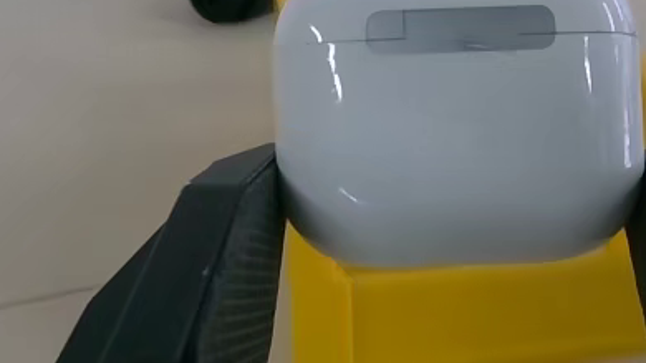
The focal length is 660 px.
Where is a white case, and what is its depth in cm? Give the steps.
Position in the image: (461, 100)
Edges: (277, 116), (639, 99)
Apparent size = sqrt((639 - 277)^2 + (116 - 99)^2) = 362 px
Physical size: about 5.0 cm
Distance from the camera = focal length * physical size / apparent size = 660 * 5.0 / 362 = 9.1 cm
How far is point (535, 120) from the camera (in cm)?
8.8
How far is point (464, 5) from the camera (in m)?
0.090
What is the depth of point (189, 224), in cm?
7.2
